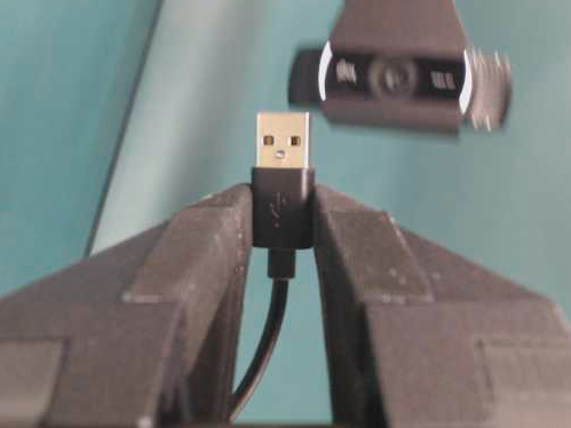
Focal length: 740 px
d_depth(the surface at [412, 14], the USB at [282, 160]): 0.09 m
the surface at [435, 120] camera distance: 0.24 m
the surface at [406, 84] camera distance: 0.25 m
the surface at [398, 42] z distance from camera: 0.25 m
the USB at [282, 160] ↔ the surface at [412, 14] distance: 0.11 m
